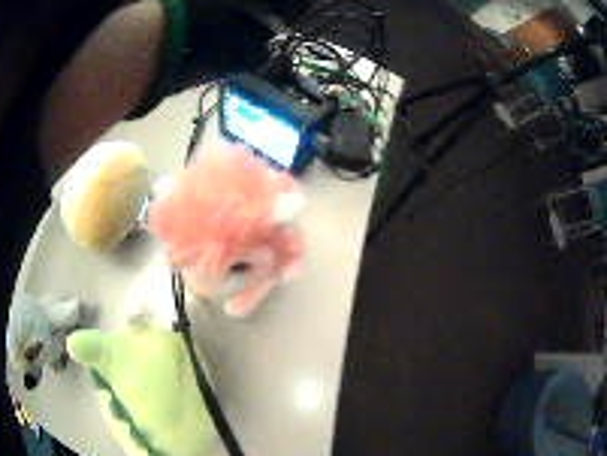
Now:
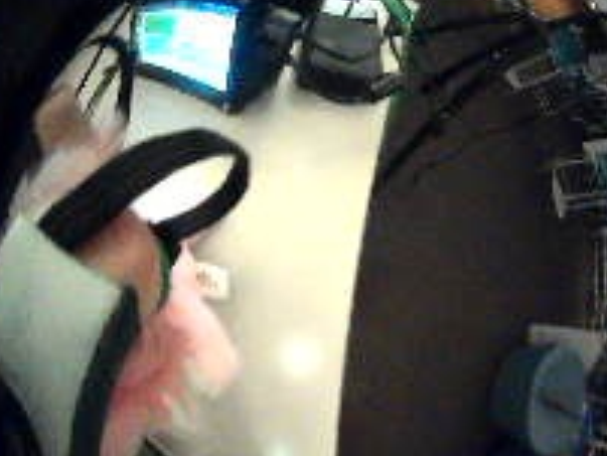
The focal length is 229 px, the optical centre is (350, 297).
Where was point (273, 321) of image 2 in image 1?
[297, 309]
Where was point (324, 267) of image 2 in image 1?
[327, 281]
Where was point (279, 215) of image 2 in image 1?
[303, 252]
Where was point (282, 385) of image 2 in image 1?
[299, 349]
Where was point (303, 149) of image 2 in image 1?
[316, 214]
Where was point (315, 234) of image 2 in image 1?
[322, 262]
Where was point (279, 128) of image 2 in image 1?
[302, 202]
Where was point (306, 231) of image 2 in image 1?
[317, 261]
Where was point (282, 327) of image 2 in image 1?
[302, 314]
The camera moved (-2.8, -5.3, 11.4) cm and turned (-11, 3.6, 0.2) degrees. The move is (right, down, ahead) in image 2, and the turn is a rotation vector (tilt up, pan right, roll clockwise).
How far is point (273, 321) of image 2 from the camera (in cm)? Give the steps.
In image 1: (297, 309)
Lens distortion: small
With the camera's turn undone = (297, 309) rotated by (11, -3.6, -0.2) degrees = (281, 265)
Shift in y = 265 − 321 = -56 px
Pixels from centre = 265 − 297 = -32 px
Depth = (focal length × move down − pixels from centre × move ahead) ÷ shift = (229 × (-5.3) − (-32) × 11.4) ÷ (-56) = (-1213.7 − (-364.8)) ÷ (-56) = -848.9 ÷ (-56) = 15.2 cm
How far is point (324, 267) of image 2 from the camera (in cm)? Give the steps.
In image 1: (327, 281)
Lens distortion: small
With the camera's turn undone = (327, 281) rotated by (11, -3.6, -0.2) degrees = (311, 235)
Shift in y = 235 − 267 = -32 px
Pixels from centre = 235 − 297 = -62 px
Depth = (focal length × move down − pixels from centre × move ahead) ÷ shift = (229 × (-5.3) − (-62) × 11.4) ÷ (-32) = (-1213.7 − (-706.8)) ÷ (-32) = -506.9 ÷ (-32) = 15.8 cm
